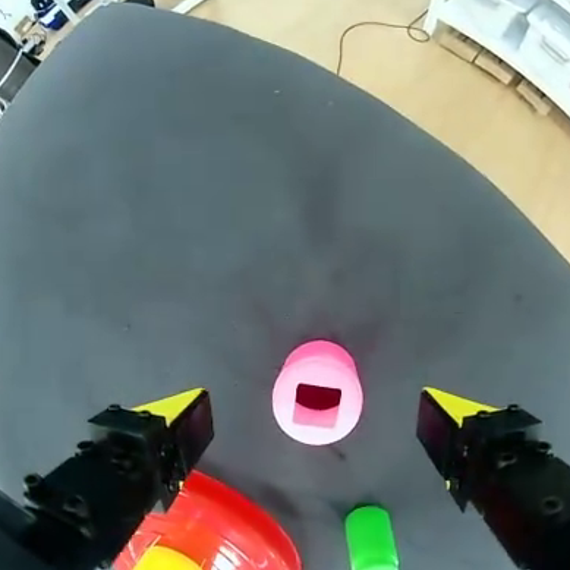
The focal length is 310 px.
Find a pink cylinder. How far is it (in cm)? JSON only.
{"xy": [317, 394], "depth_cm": 11.3}
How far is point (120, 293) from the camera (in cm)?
16.5
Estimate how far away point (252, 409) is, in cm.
15.9
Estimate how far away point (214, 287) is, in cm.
16.4
